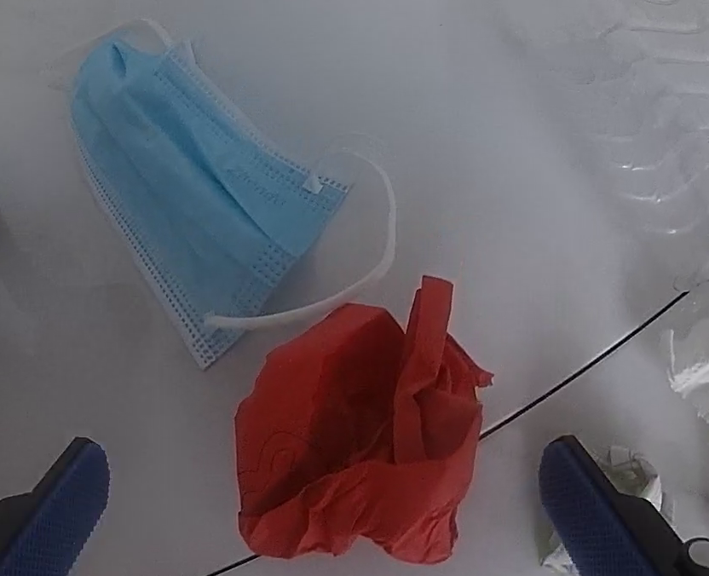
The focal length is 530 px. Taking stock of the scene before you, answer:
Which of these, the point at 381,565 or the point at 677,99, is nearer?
the point at 381,565

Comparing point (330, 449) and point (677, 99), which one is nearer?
point (330, 449)

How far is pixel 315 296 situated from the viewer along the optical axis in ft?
0.561

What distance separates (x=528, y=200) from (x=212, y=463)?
0.136 metres

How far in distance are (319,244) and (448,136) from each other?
6.2 cm

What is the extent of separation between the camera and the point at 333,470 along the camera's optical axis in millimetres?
126

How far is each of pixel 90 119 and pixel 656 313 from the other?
0.766ft

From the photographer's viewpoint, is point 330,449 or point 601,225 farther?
point 601,225

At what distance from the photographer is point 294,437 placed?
12.4 centimetres

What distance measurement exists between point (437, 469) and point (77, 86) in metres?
0.227

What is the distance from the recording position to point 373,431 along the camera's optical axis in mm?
127

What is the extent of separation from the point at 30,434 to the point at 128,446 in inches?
1.89

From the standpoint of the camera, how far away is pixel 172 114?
161 mm

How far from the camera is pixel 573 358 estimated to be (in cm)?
15.1

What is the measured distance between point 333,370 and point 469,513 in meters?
0.062

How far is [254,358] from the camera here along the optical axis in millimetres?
167

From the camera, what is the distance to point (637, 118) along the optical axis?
0.176m

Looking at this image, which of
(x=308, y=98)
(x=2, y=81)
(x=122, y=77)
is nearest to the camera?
(x=122, y=77)

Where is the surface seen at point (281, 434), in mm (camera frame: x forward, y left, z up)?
(125, 18, -36)

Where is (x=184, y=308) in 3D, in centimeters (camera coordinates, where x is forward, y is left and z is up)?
(17.5, 5.9, -0.7)

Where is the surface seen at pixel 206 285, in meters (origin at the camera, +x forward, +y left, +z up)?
(0.172, 0.049, 0.001)

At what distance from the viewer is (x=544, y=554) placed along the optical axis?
5.19 inches

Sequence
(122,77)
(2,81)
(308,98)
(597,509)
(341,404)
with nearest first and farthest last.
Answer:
(597,509) → (341,404) → (122,77) → (308,98) → (2,81)
